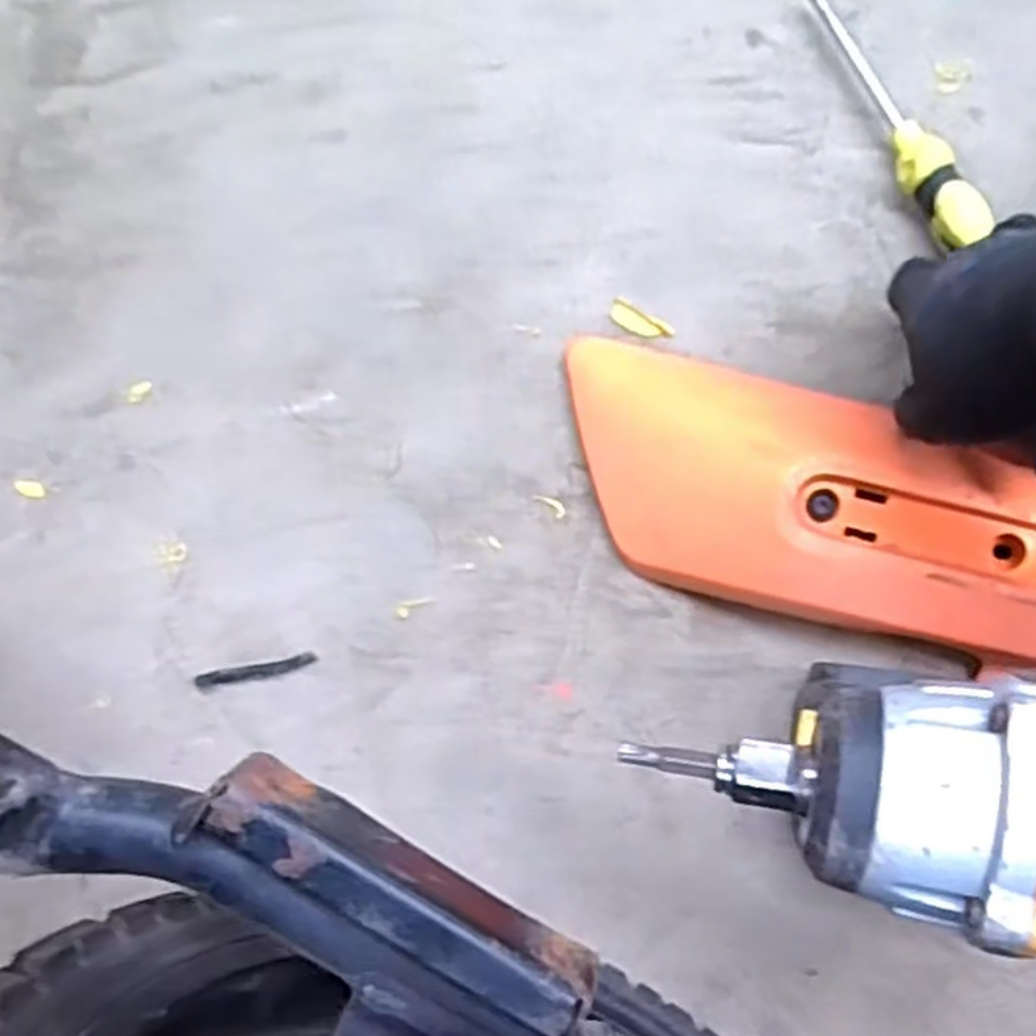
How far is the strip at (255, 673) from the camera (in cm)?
49.5
